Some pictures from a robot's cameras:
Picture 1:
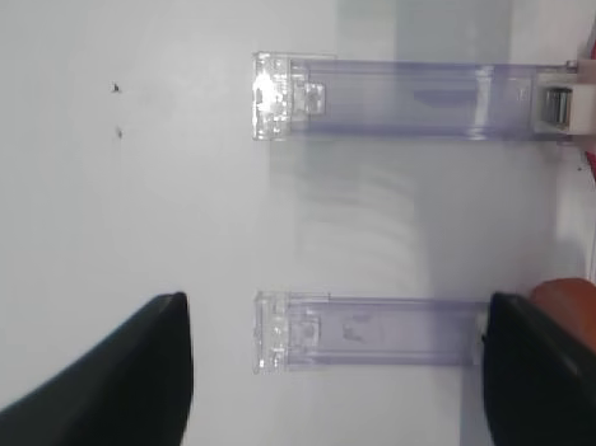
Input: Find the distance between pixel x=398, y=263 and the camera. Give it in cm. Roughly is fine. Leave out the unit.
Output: 30
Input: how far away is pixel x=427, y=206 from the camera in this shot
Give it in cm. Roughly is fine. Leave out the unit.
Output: 29
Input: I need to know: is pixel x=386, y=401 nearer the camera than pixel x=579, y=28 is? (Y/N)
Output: N.
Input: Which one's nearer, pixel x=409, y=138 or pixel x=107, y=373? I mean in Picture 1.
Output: pixel x=107, y=373
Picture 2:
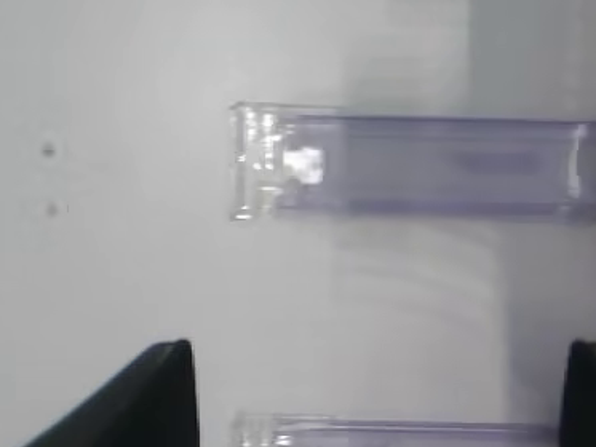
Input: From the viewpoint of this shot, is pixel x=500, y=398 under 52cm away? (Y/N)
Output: Y.
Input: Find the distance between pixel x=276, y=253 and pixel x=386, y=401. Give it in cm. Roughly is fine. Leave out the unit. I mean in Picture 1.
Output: 10
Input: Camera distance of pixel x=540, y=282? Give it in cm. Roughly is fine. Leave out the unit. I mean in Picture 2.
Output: 27
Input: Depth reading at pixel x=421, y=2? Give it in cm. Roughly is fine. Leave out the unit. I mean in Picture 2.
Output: 25
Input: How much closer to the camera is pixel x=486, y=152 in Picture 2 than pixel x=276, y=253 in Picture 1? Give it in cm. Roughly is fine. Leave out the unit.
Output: 4
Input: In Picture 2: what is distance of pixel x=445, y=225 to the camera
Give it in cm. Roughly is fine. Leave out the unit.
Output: 27
